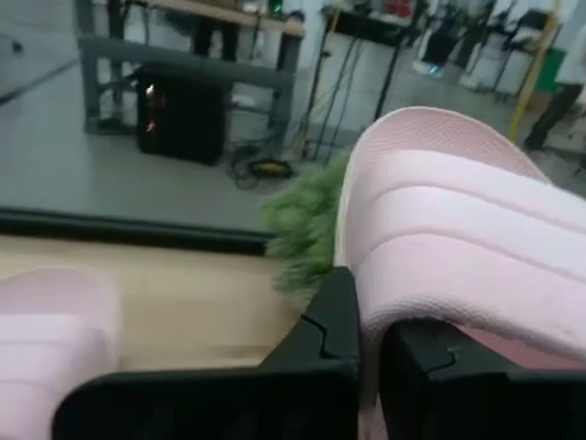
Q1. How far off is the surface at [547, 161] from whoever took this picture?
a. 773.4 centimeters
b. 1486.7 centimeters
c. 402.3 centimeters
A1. c

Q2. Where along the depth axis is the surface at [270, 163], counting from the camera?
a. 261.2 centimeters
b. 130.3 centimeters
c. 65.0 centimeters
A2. a

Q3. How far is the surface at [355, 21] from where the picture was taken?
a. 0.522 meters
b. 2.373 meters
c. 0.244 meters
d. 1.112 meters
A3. b

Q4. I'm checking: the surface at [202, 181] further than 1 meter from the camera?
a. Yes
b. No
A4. a

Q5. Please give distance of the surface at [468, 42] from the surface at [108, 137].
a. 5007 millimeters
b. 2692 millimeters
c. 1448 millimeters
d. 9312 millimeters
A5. a

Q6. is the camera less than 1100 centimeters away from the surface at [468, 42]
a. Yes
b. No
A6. a

